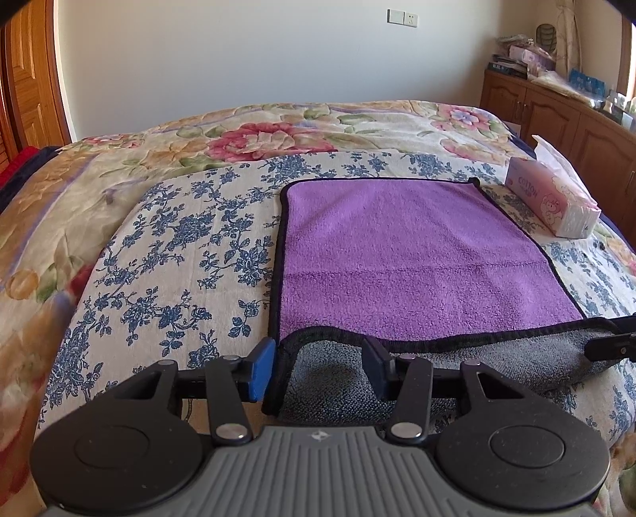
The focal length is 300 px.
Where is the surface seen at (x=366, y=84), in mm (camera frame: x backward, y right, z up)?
(-1333, 244, 1023)

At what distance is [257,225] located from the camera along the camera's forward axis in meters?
0.300

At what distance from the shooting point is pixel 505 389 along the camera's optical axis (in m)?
0.078

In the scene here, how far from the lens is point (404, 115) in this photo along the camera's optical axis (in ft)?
2.322

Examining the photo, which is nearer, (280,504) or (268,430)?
(280,504)

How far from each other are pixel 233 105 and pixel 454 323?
1.552 m

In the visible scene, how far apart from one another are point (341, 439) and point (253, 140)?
2.062 ft

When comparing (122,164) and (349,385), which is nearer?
(349,385)

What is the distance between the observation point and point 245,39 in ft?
3.529

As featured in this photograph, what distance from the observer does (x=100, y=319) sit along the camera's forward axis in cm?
19.9

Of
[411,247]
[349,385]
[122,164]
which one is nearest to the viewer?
[349,385]

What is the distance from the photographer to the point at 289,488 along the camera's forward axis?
1.71 inches

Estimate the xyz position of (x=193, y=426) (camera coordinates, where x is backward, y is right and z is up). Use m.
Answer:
(-0.144, -0.074, -0.087)

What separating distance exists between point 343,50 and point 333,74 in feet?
0.492

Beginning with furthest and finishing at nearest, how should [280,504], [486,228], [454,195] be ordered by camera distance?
[454,195] → [486,228] → [280,504]

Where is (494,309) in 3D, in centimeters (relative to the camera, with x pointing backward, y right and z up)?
(-20.8, 14.0, -2.7)

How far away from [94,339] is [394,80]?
170.4 centimetres

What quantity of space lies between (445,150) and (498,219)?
31.0 cm

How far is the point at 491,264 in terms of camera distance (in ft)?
0.802

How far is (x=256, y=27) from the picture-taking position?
1038 millimetres

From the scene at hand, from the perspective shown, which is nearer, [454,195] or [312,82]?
[454,195]

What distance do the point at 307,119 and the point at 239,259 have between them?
0.561 m

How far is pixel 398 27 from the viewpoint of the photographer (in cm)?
110.2
